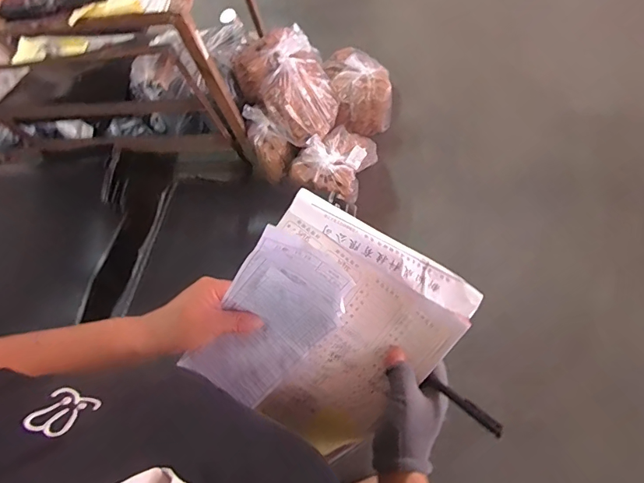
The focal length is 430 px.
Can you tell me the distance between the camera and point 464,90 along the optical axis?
1958mm

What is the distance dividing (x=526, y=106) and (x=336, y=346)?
1.812 m

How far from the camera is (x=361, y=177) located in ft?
5.434

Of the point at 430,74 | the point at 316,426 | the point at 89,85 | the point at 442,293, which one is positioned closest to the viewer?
the point at 442,293

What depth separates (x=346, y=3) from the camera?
7.007 feet

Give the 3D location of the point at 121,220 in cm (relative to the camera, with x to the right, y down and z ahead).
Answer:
(-66.6, -6.8, 144.6)

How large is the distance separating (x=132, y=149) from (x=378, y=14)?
1317 millimetres

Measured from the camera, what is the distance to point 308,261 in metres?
0.382

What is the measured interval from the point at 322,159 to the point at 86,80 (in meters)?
0.974

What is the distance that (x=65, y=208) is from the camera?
1498 mm

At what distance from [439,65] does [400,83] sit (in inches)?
7.46

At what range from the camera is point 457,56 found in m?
1.991

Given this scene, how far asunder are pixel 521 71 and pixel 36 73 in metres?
1.983

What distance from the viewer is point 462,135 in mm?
1593

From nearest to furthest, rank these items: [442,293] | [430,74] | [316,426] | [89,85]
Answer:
[442,293] < [316,426] < [89,85] < [430,74]

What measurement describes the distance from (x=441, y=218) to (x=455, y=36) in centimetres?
96.3

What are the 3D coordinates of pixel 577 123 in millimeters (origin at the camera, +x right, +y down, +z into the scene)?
(1022, -472, 1740)

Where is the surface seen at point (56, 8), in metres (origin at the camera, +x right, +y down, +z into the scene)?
(-0.722, -0.632, 1.181)

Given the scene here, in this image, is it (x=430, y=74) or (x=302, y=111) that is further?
(x=430, y=74)

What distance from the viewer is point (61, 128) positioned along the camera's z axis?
165.6 cm

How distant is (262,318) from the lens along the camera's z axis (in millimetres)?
431

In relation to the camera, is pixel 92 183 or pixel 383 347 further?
pixel 92 183

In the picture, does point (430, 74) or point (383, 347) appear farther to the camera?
point (430, 74)
